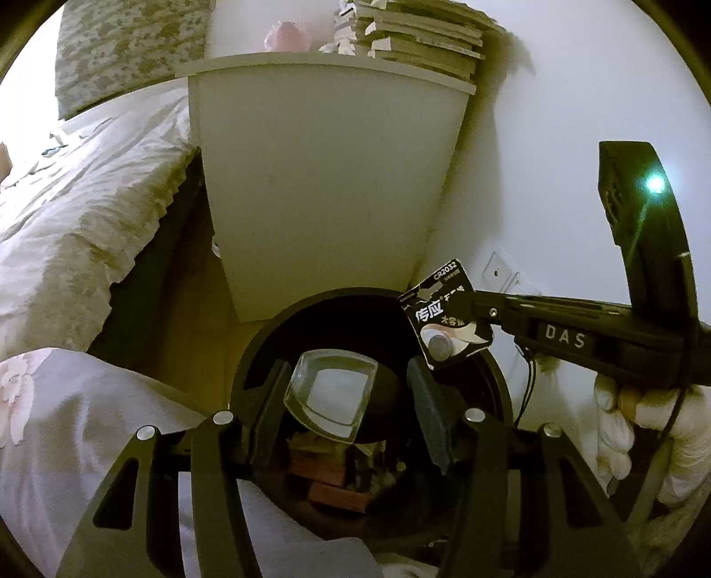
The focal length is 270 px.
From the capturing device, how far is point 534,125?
1.146 ft

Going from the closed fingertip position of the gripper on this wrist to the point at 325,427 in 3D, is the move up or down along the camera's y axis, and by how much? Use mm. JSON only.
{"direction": "down", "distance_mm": 21}

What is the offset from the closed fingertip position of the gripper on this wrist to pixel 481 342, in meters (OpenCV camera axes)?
(0.093, -0.003, 0.046)

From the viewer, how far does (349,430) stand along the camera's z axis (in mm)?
107

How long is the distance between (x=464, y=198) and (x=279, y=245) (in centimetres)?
47.4

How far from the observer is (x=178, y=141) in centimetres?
78.3

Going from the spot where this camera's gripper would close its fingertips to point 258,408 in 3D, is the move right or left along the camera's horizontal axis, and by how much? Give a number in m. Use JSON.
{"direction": "left", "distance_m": 0.031}

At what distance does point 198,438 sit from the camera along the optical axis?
0.06 meters

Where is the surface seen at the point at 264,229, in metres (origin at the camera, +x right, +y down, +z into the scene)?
(-0.206, -0.161, 0.620)

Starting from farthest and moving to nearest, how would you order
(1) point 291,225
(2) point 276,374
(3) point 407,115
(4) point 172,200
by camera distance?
1. (4) point 172,200
2. (1) point 291,225
3. (3) point 407,115
4. (2) point 276,374

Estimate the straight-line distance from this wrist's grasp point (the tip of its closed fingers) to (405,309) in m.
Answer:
0.10

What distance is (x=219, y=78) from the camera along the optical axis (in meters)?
0.33

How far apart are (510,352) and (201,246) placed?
116.6 cm

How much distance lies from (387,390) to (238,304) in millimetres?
760

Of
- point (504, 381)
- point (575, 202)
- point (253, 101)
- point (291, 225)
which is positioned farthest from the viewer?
point (291, 225)

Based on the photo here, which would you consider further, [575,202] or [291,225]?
[291,225]

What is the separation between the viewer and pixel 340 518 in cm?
30.3

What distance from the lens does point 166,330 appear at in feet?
2.45

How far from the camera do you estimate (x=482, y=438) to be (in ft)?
0.21

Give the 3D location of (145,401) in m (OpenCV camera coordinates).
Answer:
(-0.139, 0.071, 0.138)

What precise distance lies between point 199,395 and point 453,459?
76.9 centimetres

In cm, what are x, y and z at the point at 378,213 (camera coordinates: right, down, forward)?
(7.0, -21.0, 66.6)

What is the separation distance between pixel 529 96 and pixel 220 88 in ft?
1.89

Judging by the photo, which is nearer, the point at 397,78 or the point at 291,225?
the point at 397,78

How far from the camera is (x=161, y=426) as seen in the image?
0.422ft

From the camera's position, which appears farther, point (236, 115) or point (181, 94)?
point (181, 94)

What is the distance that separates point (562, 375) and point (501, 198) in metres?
0.37
